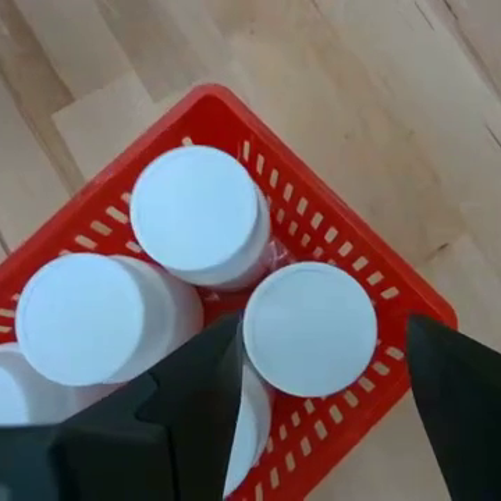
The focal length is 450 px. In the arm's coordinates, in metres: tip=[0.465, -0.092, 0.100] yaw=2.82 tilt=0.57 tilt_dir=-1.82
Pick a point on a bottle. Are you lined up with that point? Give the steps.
Bottle: pixel (309, 327)
Spot straight below the gripper: (325, 335)
Error right in the image: about -0.004 m
Error up in the image: about 0.002 m
Image right, in the arm's axes = (cos(yaw), sin(yaw)) = (cos(2.82), sin(2.82)) = (-0.949, 0.316)
Image up, in the arm's axes = (-sin(yaw), cos(yaw)) = (-0.316, -0.949)
Move = error right * image right + error up * image up = -0.004 * (-0.949, 0.316) + 0.002 * (-0.316, -0.949) = (0.003, -0.003) m
New position = tip + move = (0.465, -0.092) + (0.003, -0.003) = (0.468, -0.095) m
Length of the move = sqrt(0.003^2 + (-0.003)^2) = 0.004 m
Lined up (within 0.02 m)? 0.004 < 0.02, so yes
